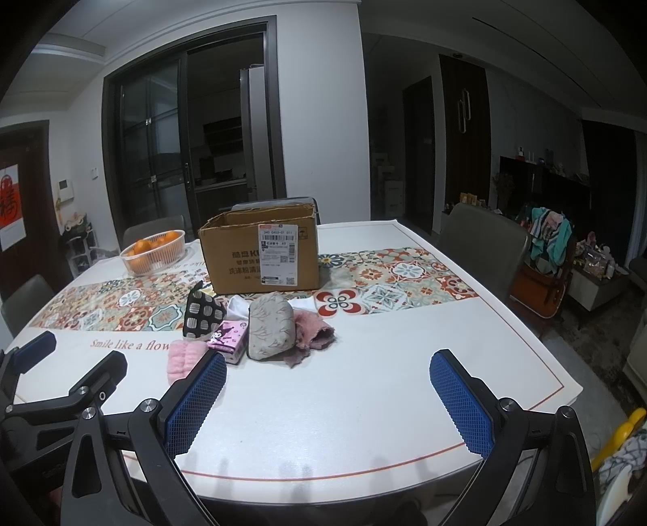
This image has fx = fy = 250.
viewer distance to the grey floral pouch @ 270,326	336 millimeters.
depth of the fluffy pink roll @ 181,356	265 millimeters.
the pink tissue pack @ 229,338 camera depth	335 millimeters.
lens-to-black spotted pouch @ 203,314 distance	366 millimeters.
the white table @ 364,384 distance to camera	287 millimeters.
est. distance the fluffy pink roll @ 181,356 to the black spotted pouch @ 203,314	110 millimeters.
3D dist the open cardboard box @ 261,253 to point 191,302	162 millimeters.
